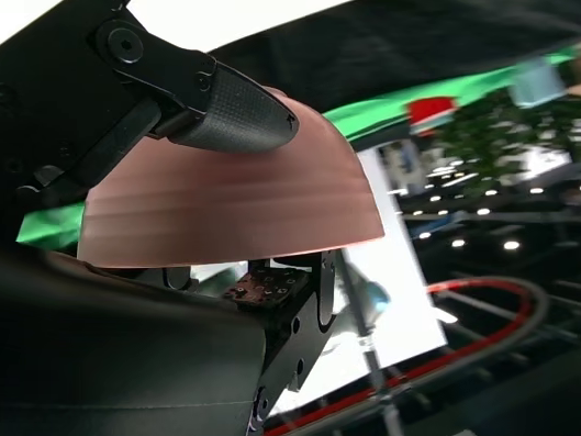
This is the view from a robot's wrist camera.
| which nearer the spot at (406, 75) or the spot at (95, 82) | the spot at (95, 82) |
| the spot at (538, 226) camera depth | 4.69 metres |
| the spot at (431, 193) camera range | 4.66 metres |
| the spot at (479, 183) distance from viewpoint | 4.46 metres |
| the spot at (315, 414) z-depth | 3.57 metres |
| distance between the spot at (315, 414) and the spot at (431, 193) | 2.51 metres |
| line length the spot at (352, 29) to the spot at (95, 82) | 0.79 metres |
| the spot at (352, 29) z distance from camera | 0.79 metres |
